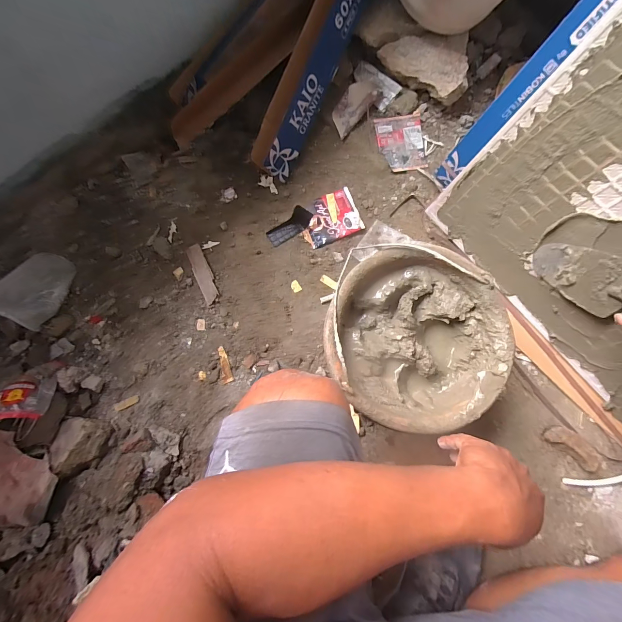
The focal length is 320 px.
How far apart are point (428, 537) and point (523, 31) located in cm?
90.1

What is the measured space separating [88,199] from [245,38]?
43.7 cm

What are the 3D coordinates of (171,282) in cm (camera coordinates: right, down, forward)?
(-27.7, -5.7, 62.4)

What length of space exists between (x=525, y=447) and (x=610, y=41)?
577mm

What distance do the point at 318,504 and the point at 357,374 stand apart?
10.47 inches

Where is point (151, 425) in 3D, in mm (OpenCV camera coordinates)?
(-296, 213, 585)

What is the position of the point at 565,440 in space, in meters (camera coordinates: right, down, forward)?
(0.440, 0.223, 0.546)

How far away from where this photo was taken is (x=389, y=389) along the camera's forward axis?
458 millimetres

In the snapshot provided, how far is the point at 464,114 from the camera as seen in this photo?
25.12 inches

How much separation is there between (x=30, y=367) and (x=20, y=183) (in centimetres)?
34.3

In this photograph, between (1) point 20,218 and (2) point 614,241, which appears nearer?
(2) point 614,241

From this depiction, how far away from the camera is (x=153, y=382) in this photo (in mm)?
596

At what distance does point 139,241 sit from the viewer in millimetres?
642

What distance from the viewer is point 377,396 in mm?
451

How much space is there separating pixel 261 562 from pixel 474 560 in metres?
0.496

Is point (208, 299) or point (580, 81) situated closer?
point (580, 81)

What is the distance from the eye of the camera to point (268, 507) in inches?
7.96

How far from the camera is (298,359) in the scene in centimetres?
60.6

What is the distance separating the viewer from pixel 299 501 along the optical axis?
0.209m

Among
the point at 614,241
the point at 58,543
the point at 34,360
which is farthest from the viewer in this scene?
the point at 34,360

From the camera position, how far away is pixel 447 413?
16.75 inches

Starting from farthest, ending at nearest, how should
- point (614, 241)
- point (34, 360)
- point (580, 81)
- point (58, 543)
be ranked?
1. point (34, 360)
2. point (58, 543)
3. point (614, 241)
4. point (580, 81)

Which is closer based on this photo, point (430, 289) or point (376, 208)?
point (430, 289)
